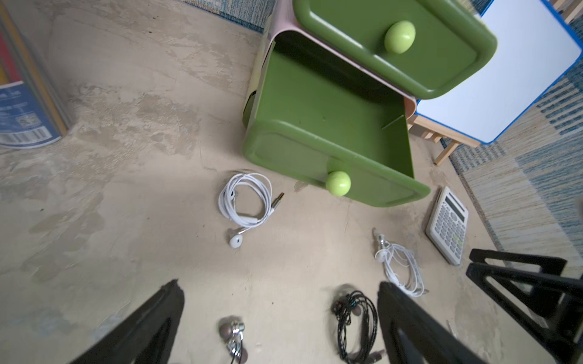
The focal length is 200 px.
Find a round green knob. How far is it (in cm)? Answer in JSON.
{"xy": [399, 37], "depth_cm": 16.9}
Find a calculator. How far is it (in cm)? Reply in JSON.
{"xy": [448, 221], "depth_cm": 41.6}
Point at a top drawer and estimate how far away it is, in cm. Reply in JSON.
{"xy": [452, 48], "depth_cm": 17.8}
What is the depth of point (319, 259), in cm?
26.9
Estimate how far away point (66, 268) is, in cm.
16.7
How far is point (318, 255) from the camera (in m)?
0.270
